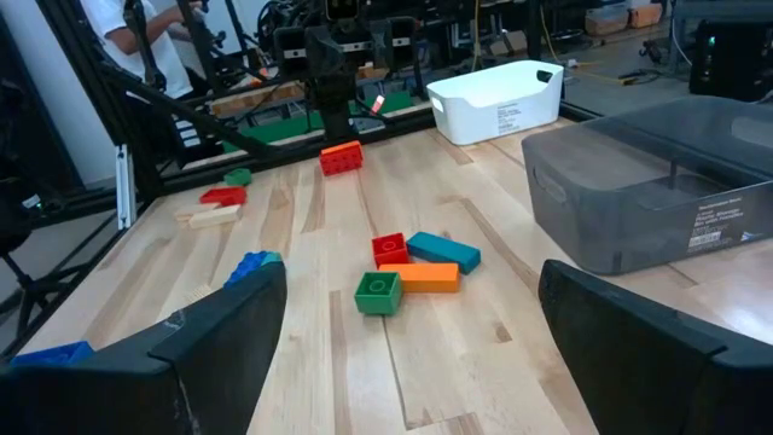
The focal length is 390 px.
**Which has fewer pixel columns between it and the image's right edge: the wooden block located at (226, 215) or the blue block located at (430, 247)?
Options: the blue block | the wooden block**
the blue block

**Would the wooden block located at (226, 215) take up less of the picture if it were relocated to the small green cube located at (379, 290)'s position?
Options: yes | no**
no

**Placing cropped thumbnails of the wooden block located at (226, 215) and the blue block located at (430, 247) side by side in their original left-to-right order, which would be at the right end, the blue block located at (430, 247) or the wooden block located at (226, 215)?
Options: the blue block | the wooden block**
the blue block

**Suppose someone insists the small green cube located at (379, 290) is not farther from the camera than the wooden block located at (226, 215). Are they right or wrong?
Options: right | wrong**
right

